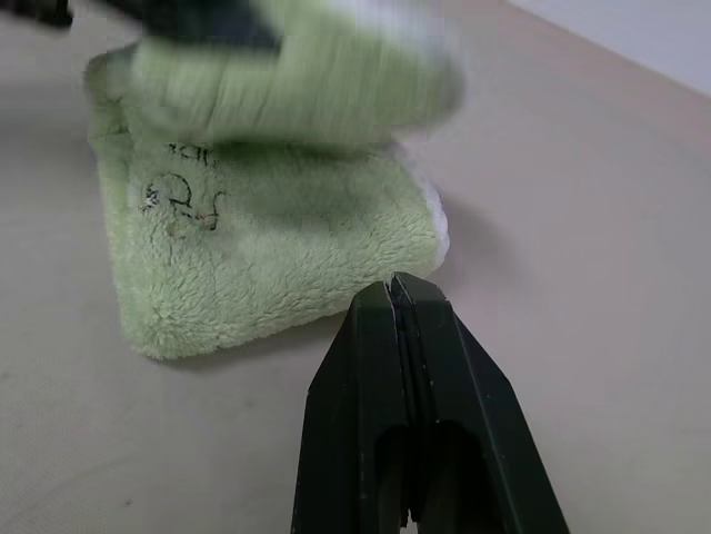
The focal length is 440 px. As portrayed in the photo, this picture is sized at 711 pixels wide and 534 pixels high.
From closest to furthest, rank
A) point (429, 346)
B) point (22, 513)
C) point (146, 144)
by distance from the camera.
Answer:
point (429, 346) → point (22, 513) → point (146, 144)

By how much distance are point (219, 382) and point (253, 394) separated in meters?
0.012

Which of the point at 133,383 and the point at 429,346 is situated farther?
the point at 133,383

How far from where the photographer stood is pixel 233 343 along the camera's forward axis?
14.1 centimetres

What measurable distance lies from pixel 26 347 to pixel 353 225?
0.116 m

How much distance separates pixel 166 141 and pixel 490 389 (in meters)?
0.140

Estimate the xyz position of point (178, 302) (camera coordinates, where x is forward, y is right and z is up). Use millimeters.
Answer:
(136, -53, -11)

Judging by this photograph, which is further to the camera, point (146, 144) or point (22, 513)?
point (146, 144)

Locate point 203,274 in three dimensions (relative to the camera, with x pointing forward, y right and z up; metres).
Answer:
(0.138, -0.046, -0.002)

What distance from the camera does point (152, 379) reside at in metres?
0.140

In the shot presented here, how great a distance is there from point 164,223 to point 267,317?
0.045 metres

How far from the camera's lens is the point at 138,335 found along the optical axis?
0.139 m

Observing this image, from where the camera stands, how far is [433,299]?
0.251 ft

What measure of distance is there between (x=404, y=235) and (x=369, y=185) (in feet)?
0.077

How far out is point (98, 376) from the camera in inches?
5.51

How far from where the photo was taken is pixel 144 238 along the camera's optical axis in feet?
0.462

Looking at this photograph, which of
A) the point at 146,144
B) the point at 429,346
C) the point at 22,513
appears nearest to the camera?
the point at 429,346

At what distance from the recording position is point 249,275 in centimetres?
14.0

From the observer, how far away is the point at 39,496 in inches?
4.65

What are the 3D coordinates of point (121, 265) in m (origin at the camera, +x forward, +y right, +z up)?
(0.143, -0.075, 0.000)

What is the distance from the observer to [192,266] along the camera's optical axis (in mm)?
138

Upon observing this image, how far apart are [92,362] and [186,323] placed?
0.119 feet
